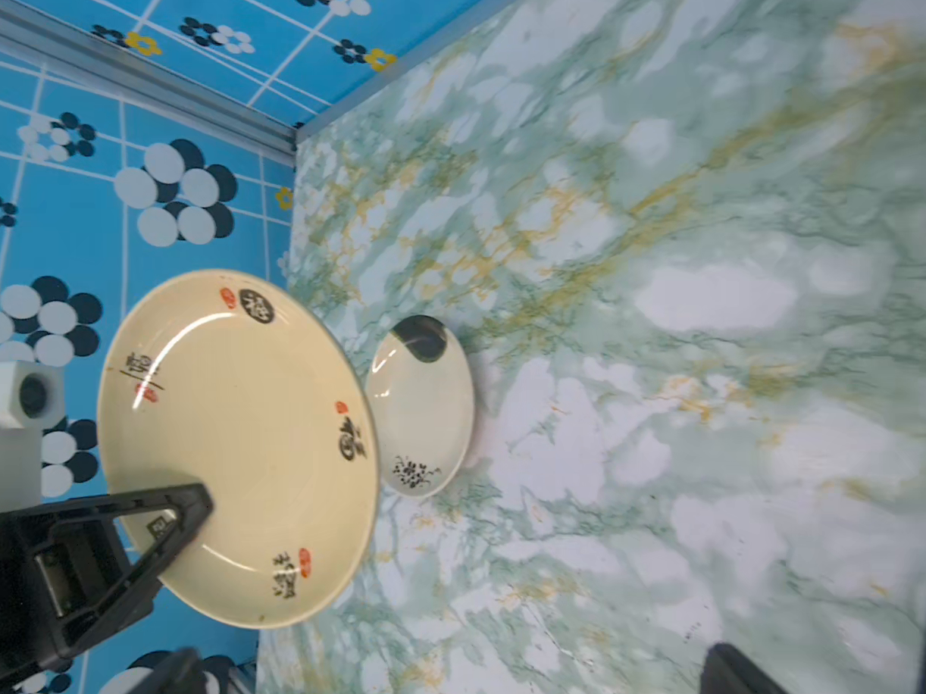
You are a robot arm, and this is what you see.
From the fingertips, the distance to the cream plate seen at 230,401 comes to 18 centimeters.
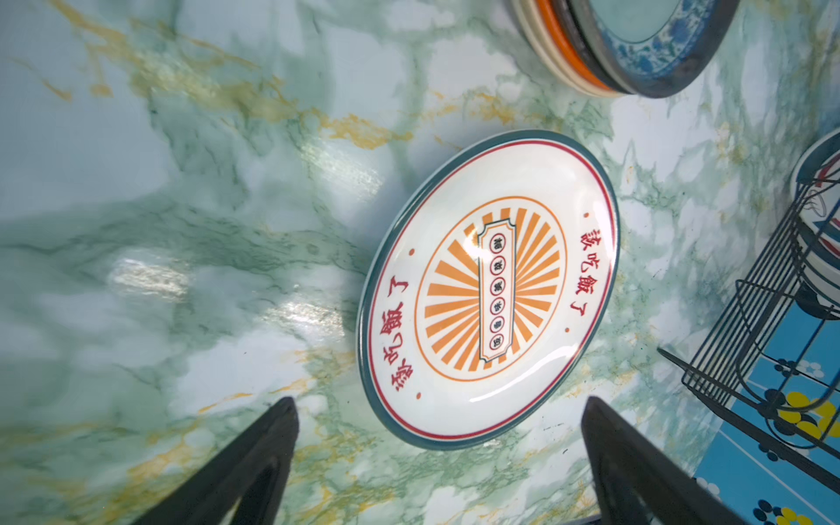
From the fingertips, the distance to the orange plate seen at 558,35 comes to 14 centimeters.
